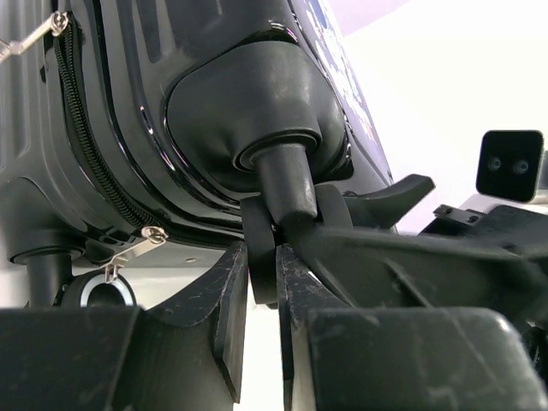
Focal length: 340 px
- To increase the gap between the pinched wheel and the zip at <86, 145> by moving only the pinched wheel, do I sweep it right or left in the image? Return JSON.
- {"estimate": "right"}
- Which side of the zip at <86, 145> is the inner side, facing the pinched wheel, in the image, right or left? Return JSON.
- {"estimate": "right"}
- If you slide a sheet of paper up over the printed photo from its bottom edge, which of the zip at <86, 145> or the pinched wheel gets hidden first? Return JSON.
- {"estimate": "the pinched wheel"}
